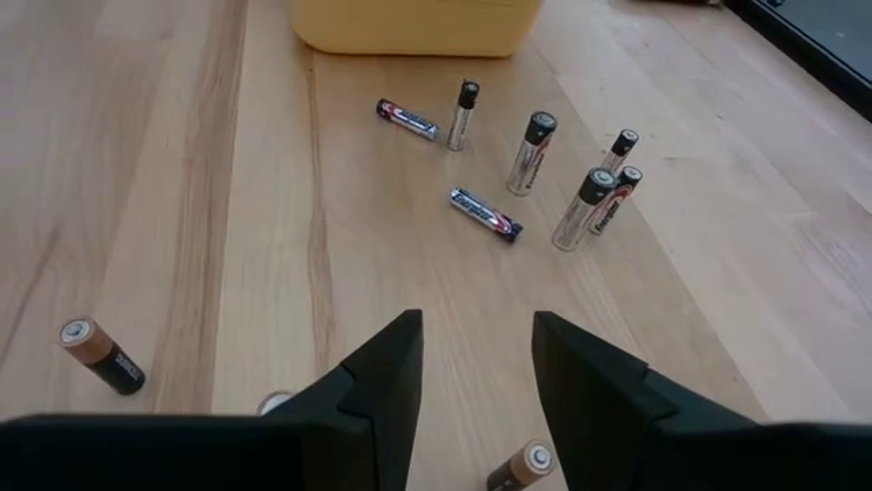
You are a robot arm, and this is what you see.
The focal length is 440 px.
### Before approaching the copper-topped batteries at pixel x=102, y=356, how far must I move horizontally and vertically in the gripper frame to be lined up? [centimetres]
left by 11.7 cm / down by 2.4 cm

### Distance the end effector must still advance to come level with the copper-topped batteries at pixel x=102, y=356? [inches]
approximately 0.8 in

